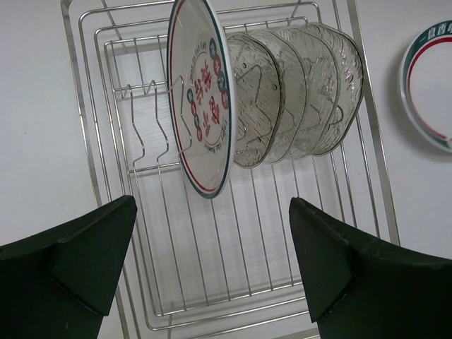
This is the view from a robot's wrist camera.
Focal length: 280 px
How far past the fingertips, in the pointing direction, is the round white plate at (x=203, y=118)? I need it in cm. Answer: 15.3 centimeters
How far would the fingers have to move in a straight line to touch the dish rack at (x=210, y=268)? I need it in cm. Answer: 26.9 centimeters
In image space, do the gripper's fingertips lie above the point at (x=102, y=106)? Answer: no
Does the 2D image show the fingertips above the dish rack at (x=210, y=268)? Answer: yes
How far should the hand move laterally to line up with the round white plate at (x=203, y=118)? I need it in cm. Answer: left: 1.5 centimeters
